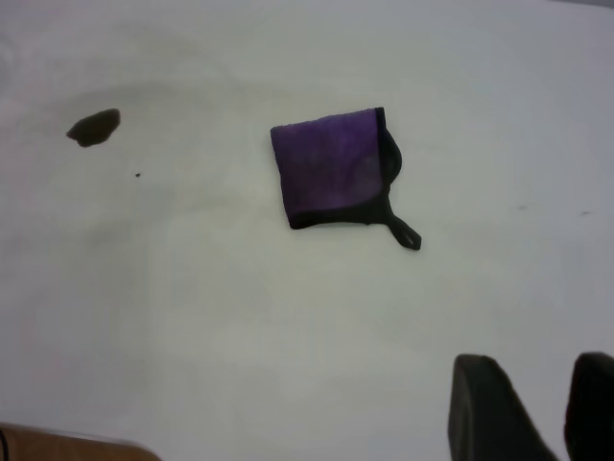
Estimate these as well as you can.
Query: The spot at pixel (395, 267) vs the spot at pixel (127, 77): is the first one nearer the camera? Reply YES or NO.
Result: YES.
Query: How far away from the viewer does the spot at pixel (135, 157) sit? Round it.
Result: Roughly 58cm.
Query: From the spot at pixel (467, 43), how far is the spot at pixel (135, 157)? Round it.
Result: Somewhere around 39cm.
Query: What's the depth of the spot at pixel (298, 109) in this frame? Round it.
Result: It's about 61cm away.
